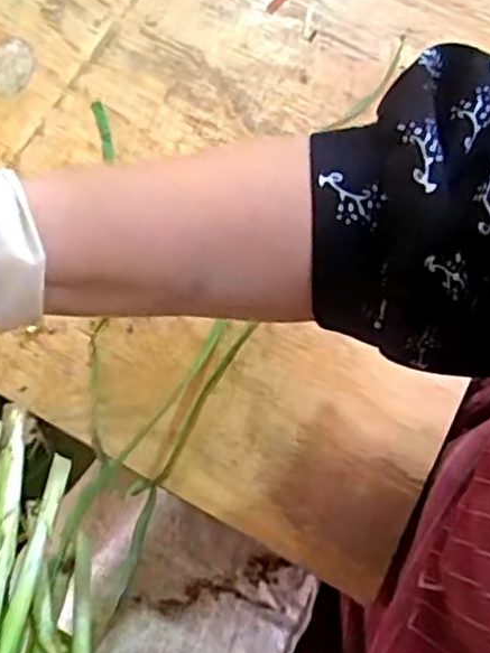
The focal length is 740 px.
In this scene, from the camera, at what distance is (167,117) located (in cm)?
47.8

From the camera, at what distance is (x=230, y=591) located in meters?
0.434

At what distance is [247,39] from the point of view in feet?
1.651

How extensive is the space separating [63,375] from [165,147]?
162 millimetres

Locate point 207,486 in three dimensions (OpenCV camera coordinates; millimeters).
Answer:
(-21, 86, 405)

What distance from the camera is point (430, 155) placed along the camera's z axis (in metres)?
0.268

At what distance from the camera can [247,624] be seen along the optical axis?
1.389 ft

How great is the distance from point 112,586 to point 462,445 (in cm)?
21.1

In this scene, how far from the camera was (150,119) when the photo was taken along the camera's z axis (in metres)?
0.476

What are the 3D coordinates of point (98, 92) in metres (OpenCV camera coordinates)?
(-0.098, -0.156, 0.478)

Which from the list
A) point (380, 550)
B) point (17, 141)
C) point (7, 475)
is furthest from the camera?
point (17, 141)

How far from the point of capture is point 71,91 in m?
0.477

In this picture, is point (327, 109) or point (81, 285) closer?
point (81, 285)

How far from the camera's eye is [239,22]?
1.666 ft

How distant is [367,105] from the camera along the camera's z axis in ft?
1.617

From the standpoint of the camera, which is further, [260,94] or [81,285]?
[260,94]

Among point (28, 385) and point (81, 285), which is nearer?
point (81, 285)

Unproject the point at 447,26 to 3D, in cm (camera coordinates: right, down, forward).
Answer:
(14.4, -21.5, 52.7)

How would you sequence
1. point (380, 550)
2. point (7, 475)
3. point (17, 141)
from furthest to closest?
point (17, 141) > point (380, 550) > point (7, 475)

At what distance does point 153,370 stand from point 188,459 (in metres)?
0.054

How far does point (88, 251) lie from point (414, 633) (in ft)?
0.696

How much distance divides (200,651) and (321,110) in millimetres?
339

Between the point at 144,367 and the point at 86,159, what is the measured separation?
5.69 inches
